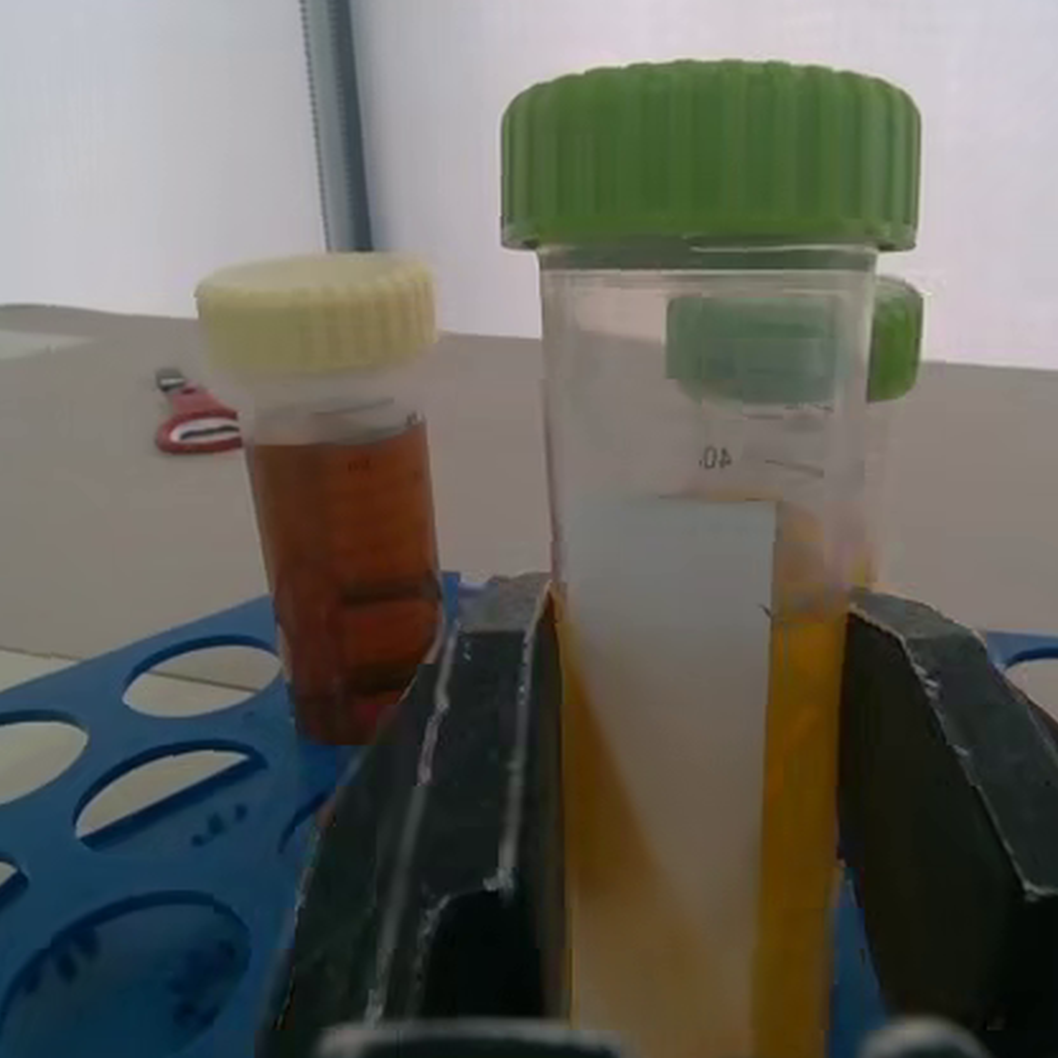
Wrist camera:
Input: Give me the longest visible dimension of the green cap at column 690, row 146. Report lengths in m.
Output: Roughly 0.032 m.
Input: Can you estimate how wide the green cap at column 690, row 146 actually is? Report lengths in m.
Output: Roughly 0.011 m.
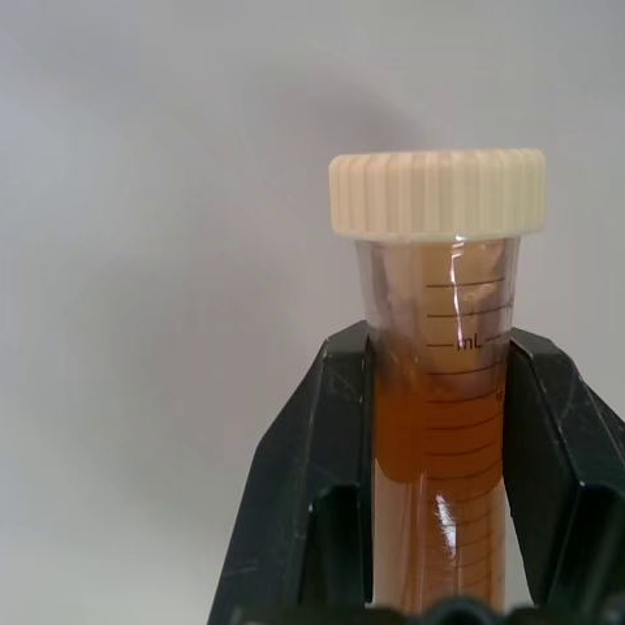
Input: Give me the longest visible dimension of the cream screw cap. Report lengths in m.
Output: Roughly 0.032 m.
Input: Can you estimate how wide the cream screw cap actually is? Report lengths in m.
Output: Roughly 0.012 m.
